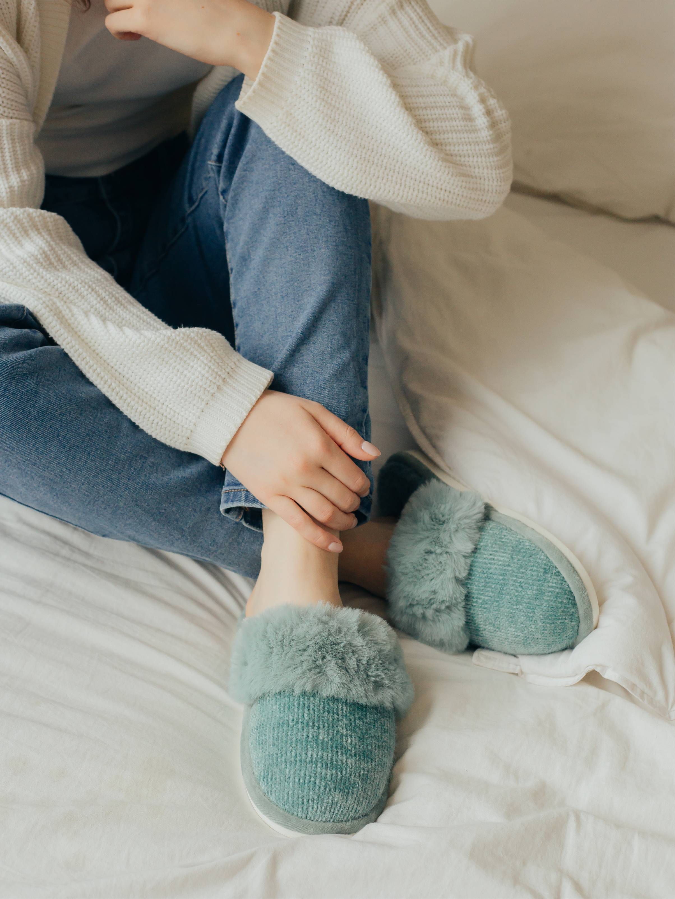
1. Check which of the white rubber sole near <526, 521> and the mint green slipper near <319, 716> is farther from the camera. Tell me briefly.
The farther one is the white rubber sole.
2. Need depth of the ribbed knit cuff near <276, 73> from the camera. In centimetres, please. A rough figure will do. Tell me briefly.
The depth is 69 cm.
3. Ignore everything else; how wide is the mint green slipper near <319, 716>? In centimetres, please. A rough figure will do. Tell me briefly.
Just about 12 cm.
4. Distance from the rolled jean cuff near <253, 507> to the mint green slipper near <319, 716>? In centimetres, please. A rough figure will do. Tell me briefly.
Just about 18 cm.
